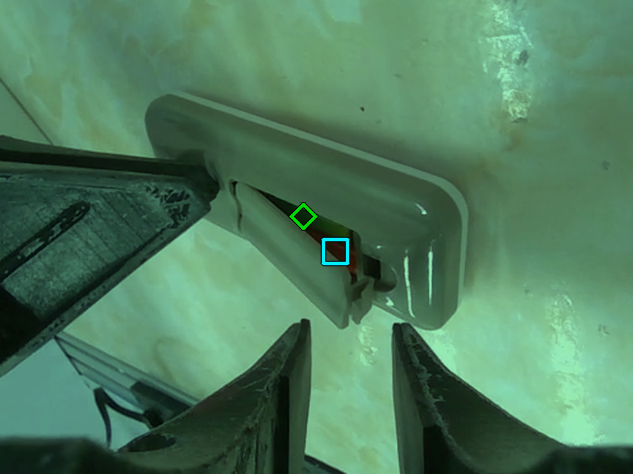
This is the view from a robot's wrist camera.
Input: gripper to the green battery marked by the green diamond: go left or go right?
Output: Left
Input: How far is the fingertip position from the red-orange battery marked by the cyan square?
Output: Roughly 2.8 cm
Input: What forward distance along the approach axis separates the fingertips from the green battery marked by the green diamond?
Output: Roughly 4.0 cm
